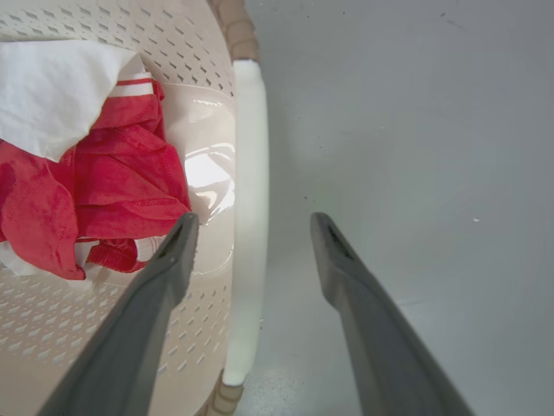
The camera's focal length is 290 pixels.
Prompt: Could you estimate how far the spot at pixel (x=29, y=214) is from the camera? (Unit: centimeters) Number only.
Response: 21.0

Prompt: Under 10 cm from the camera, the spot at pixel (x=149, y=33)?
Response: Nope.

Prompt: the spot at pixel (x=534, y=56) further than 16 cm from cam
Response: Yep.

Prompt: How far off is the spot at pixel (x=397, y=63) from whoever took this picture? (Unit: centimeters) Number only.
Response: 26.3

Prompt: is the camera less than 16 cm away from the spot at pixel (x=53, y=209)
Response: Nope.

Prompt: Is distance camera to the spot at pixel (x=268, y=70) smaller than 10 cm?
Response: Nope.

